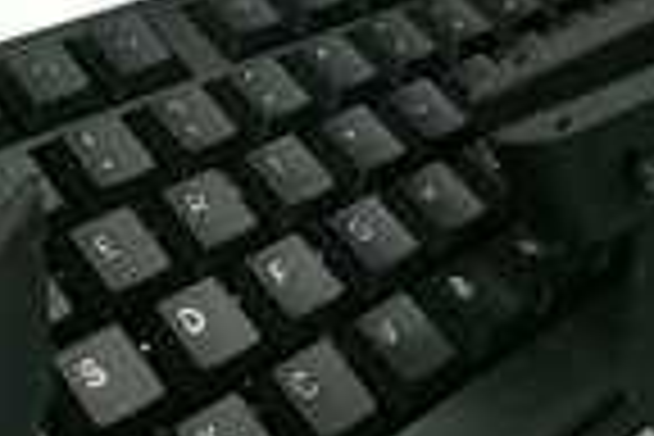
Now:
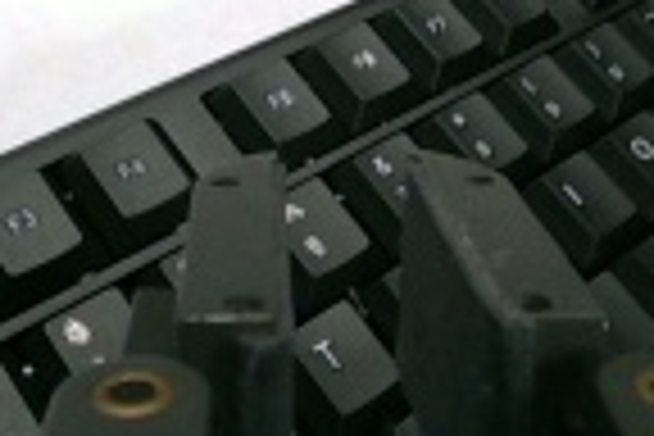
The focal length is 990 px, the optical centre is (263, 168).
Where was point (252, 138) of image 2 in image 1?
[219, 29]
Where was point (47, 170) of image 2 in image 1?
[64, 43]
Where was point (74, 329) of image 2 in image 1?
[86, 136]
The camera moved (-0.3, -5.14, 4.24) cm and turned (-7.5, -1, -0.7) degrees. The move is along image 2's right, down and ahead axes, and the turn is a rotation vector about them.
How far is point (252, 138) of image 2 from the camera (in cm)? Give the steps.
Match in image 1: (219, 29)
Lens distortion: small
Without the rotation = (219, 29) rotated by (7.5, 1, 0.7) degrees = (238, -107)
Shift in y = -107 - 138 = -245 px
Pixels from centre = -107 - 168 = -275 px
Depth = (focal length · move down - pixels from centre · move ahead) / shift = (990 · (-5.14) - (-275) · 4.24) / (-245) = (-5088.6 - (-1166)) / (-245) = -3922.6 / (-245) = 16.0 cm
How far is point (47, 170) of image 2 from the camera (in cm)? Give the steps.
Match in image 1: (64, 43)
Lens distortion: small
Without the rotation = (64, 43) rotated by (7.5, 1, 0.7) degrees = (79, -93)
Shift in y = -93 - 170 = -263 px
Pixels from centre = -93 - 168 = -261 px
Depth = (focal length · move down - pixels from centre · move ahead) / shift = (990 · (-5.14) - (-261) · 4.24) / (-263) = (-5088.6 - (-1106.64)) / (-263) = -3981.96 / (-263) = 15.1 cm
